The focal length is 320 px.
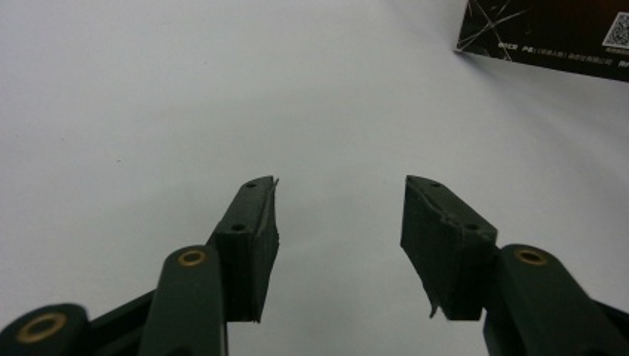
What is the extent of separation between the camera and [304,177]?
0.17 meters

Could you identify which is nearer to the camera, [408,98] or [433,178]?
[433,178]

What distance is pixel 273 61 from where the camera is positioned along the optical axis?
7.66 inches

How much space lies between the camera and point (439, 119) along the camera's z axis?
19.4 cm

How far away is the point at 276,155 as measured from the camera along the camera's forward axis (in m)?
0.17

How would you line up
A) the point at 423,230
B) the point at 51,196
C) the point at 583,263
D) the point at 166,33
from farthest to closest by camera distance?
the point at 166,33, the point at 583,263, the point at 51,196, the point at 423,230

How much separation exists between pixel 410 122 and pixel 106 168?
0.16 meters

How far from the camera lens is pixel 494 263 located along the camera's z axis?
0.07 meters

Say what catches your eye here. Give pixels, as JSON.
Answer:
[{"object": "magazine", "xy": [548, 34]}]

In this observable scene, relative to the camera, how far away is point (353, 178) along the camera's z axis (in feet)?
0.56

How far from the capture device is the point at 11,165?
143mm

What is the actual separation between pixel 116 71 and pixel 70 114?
0.108ft

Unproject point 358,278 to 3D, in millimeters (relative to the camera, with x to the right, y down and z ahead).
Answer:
(20, 46, 148)

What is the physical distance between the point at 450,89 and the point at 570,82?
0.331 ft

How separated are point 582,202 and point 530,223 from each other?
0.04 meters

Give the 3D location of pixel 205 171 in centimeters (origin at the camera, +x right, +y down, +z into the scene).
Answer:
(-5.4, -0.3, 15.9)

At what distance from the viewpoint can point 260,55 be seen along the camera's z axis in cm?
19.5

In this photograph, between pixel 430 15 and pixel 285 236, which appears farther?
pixel 430 15
